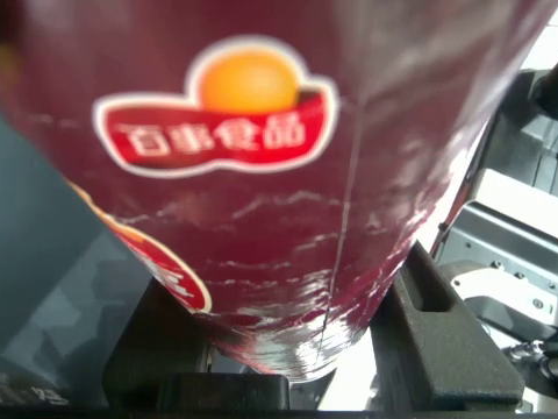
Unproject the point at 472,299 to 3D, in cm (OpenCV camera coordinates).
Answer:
(19.1, 8.9, 39.2)

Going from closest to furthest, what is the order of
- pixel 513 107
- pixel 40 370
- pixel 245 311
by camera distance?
pixel 245 311, pixel 40 370, pixel 513 107

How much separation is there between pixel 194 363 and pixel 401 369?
0.132 ft

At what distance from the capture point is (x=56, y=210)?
0.268 meters

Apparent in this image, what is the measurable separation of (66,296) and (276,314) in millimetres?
226

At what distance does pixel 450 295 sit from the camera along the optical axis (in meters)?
0.083

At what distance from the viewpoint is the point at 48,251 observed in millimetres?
252

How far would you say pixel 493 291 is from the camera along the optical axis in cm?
39.2

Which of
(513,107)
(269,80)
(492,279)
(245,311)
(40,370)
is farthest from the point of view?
(513,107)

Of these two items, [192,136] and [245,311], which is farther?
[245,311]

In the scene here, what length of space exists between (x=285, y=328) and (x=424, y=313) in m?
0.029

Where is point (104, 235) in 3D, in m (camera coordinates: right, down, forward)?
(-0.122, 0.018, 0.263)

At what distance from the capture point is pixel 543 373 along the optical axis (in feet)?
1.188

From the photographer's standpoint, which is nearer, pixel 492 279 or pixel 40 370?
pixel 40 370

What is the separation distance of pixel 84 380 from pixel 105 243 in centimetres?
8.7

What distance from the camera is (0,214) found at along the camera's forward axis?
261 millimetres

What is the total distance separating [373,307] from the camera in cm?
8.2

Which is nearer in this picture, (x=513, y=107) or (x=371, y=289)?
(x=371, y=289)

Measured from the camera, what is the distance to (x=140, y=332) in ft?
0.252

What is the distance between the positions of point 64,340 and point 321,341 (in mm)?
208

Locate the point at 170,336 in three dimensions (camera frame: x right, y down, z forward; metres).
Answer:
(-0.022, 0.026, 0.077)

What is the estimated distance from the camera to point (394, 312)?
8.3cm

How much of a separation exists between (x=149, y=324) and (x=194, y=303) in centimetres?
2.2
